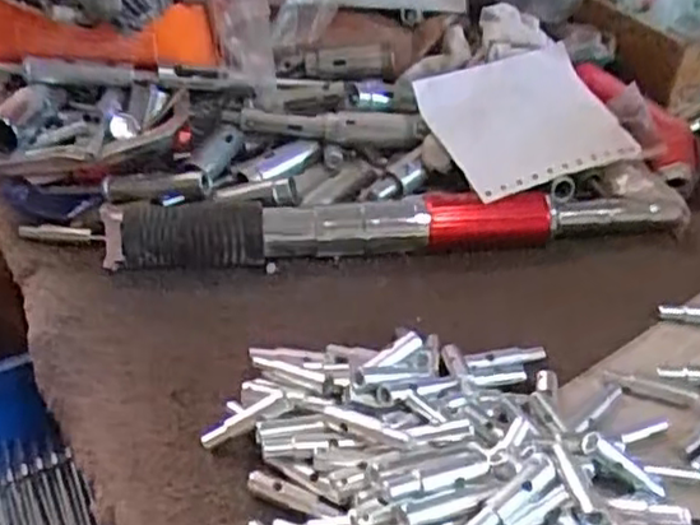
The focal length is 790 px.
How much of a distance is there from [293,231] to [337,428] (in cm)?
17.7

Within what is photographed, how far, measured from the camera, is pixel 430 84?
1.939 feet

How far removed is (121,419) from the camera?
16.92 inches

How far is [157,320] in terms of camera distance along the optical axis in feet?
1.630

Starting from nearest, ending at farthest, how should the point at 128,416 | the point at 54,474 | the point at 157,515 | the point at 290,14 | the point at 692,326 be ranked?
the point at 157,515 → the point at 128,416 → the point at 692,326 → the point at 290,14 → the point at 54,474

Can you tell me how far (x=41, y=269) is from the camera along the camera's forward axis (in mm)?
516

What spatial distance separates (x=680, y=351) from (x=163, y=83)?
1.315 ft

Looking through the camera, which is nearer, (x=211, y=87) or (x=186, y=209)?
(x=186, y=209)

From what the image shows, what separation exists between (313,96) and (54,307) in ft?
0.834

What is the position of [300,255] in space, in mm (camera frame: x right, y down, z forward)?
(-33, -5, 528)

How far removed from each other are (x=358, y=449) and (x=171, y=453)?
0.328 feet

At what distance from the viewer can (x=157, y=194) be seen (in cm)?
56.1

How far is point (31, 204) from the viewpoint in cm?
58.3

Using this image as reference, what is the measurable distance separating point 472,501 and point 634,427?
0.133m

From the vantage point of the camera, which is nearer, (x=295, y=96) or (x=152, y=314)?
(x=152, y=314)

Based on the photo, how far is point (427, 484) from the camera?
0.345 meters

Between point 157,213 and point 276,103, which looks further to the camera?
point 276,103

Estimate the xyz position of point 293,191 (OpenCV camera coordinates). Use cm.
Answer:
(-3.9, -5.0, 55.7)

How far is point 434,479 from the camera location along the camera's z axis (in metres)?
0.348

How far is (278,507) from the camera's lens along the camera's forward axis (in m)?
0.377

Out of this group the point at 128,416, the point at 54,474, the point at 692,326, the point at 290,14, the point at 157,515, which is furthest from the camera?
the point at 54,474

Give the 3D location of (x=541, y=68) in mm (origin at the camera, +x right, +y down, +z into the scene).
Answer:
(148, -150, 614)

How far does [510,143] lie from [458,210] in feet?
0.459
